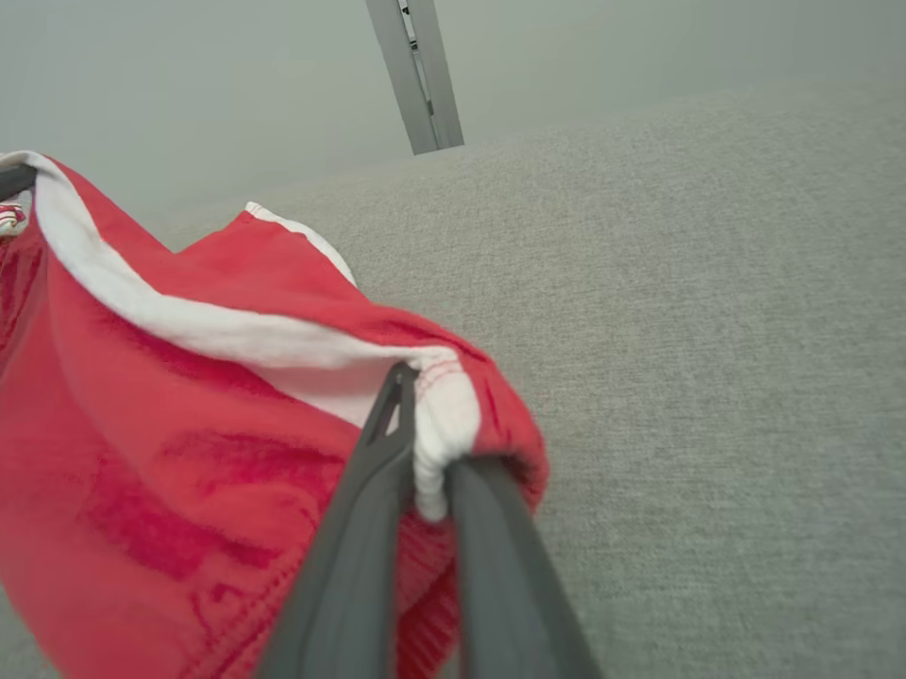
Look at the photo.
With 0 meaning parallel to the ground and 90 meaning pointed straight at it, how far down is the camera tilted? 45 deg.
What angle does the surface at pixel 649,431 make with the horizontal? 0 deg.
